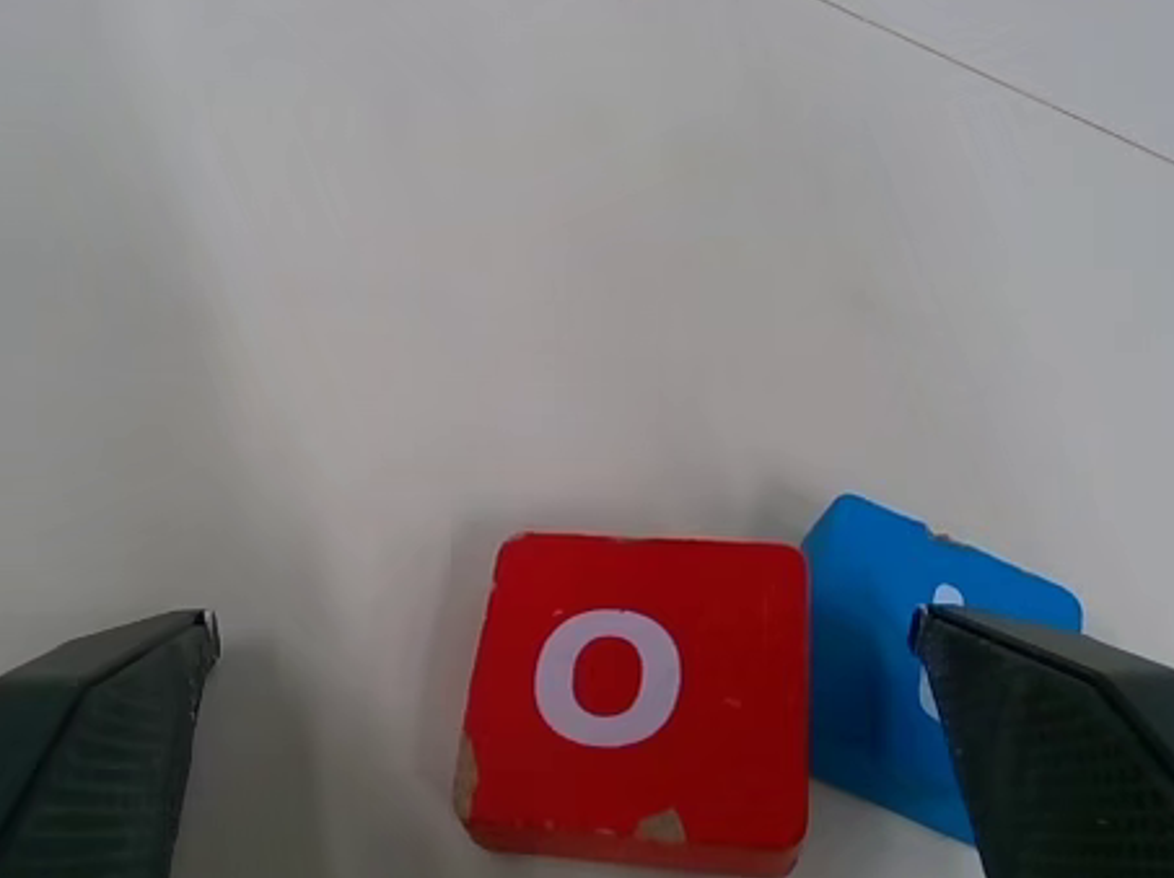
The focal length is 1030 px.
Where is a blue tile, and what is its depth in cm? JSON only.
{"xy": [903, 697], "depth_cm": 10.4}
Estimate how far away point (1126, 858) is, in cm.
6.8
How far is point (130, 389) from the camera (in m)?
0.12
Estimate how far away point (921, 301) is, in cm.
14.1
